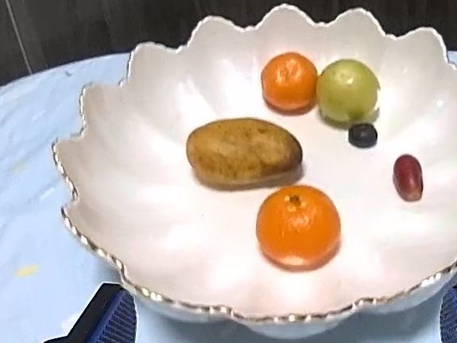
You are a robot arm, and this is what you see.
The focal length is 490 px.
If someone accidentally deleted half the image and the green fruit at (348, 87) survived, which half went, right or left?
left

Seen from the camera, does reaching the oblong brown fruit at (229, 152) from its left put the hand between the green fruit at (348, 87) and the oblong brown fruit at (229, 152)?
no

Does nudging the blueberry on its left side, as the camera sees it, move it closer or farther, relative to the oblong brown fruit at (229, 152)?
farther

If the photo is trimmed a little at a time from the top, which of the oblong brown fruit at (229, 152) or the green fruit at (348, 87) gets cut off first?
the green fruit

